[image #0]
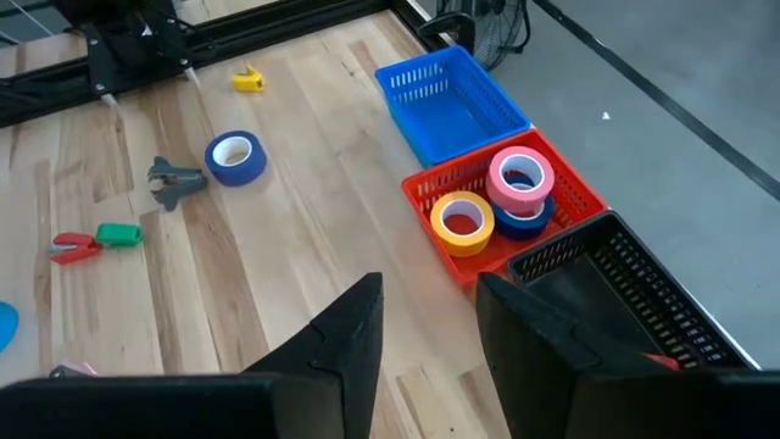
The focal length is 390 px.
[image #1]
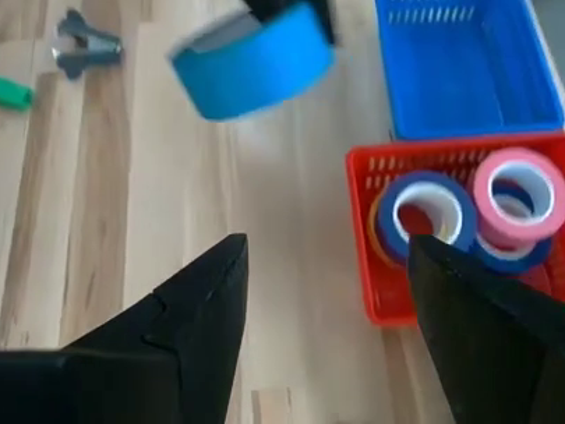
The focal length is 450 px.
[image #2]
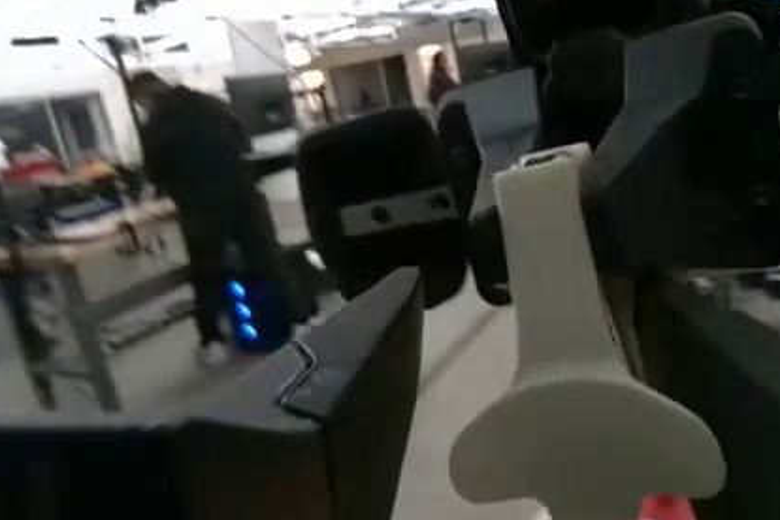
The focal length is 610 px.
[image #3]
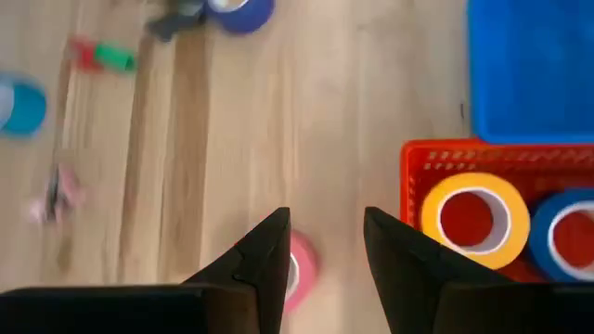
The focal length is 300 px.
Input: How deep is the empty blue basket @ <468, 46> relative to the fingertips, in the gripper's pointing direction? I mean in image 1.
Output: Approximately 31.2 cm.
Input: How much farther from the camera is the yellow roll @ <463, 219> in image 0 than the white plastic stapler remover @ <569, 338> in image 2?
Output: 31.9 cm.
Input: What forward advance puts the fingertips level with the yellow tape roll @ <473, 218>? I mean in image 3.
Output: Approximately 8.5 cm.
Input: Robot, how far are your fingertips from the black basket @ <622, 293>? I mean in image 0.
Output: Approximately 31.2 cm.
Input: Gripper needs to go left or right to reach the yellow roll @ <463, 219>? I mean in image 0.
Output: Right.
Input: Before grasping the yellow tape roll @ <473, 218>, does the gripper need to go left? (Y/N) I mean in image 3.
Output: N.
